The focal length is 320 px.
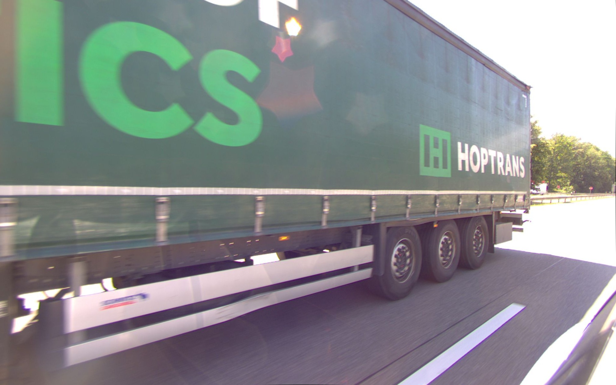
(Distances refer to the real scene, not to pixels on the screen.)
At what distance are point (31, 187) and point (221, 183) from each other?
3.58 ft

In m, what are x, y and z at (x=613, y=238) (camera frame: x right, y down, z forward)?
(9.29, 1.44, 9.57)

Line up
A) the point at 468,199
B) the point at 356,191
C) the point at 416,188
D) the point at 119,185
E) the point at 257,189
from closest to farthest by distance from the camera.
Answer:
the point at 119,185 < the point at 257,189 < the point at 356,191 < the point at 416,188 < the point at 468,199

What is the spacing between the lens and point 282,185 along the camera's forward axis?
2.76 metres

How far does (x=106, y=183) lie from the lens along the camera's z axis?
1894 mm

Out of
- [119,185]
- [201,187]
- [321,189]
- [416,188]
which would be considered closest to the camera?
[119,185]

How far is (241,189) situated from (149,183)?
68 centimetres

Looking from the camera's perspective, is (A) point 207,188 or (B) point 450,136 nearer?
(A) point 207,188

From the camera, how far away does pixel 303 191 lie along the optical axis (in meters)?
2.92

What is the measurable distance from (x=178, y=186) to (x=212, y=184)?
0.27 metres

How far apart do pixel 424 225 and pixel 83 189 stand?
5144 millimetres

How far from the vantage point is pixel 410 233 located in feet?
22.2

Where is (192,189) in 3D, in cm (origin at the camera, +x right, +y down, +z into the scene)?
(-78, 0, 224)

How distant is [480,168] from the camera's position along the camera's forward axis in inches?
228

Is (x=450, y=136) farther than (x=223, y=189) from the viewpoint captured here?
Yes

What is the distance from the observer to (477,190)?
5690 millimetres

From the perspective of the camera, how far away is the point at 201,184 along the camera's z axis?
7.56ft

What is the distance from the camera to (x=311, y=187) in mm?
2959

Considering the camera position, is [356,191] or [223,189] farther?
[356,191]

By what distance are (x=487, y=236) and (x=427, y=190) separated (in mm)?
2642

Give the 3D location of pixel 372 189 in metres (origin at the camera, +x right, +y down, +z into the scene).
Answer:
(0.77, 0.00, 3.54)

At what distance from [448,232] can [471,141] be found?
1.61m

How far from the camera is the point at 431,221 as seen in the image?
206 inches
